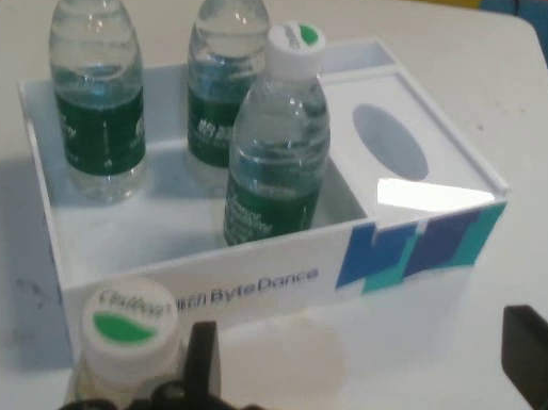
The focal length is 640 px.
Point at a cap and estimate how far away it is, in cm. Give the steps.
Location: (295, 47)
Edge pixels: (267, 46), (322, 56)
Size in pixels = sqrt((322 - 267)^2 + (56 - 46)^2) = 56 px
Physical size ≈ 2.9 cm
Depth = focal length * physical size / size in pixels = 640 * 2.9 / 56 = 33.1 cm
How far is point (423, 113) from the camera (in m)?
0.498
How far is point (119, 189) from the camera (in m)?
0.491
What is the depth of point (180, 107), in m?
0.537
